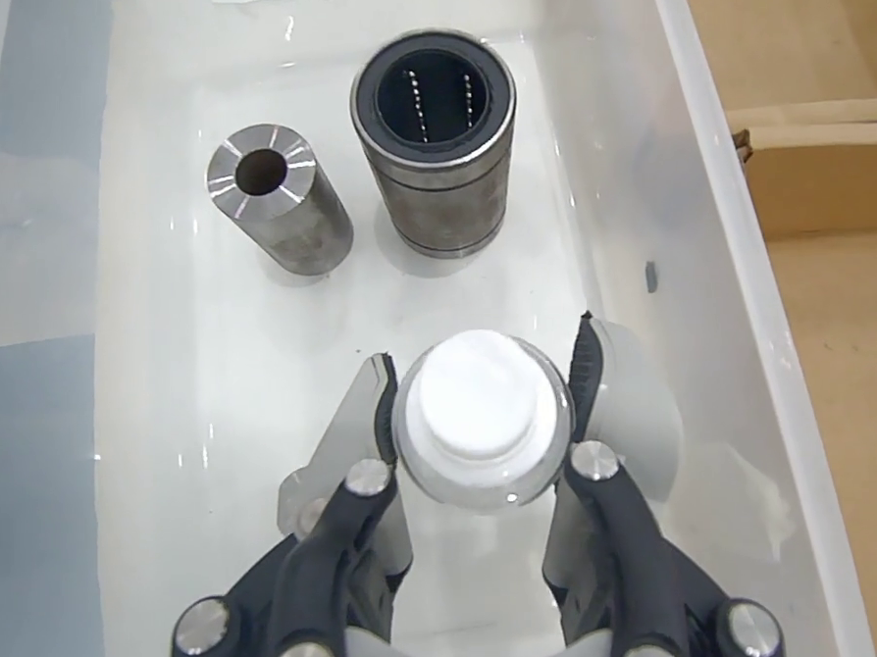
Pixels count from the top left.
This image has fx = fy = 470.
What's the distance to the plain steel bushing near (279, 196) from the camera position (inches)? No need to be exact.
6 inches
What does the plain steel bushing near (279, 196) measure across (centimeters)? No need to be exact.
3 centimeters
